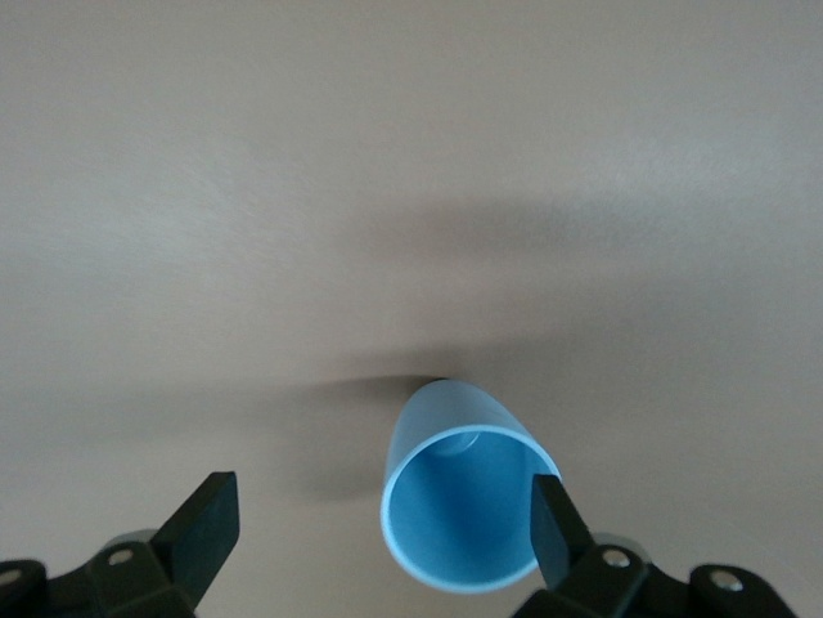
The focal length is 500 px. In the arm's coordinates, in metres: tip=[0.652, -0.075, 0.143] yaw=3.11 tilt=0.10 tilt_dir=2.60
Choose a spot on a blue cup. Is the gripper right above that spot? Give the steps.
Blue cup: at (464, 462)
Spot straight below the gripper: (378, 386)
Error right in the image ~ 0.050 m
Error up in the image ~ -0.046 m
Image right, in the arm's axes = (cos(yaw), sin(yaw)) = (cos(3.11), sin(3.11)) = (-1.000, 0.032)
Image up, in the arm's axes = (-sin(yaw), cos(yaw)) = (-0.032, -1.000)
Move = error right * image right + error up * image up = 0.050 * (-1.000, 0.032) + (-0.046) * (-0.032, -1.000) = (-0.049, 0.048) m
Target = tip + move = (0.652, -0.075) + (-0.049, 0.048) = (0.603, -0.027) m
Distance to move = sqrt((-0.049)**2 + 0.048**2) = 0.069 m
Lined up (within 0.02 m)? 0.069 >= 0.02, so no
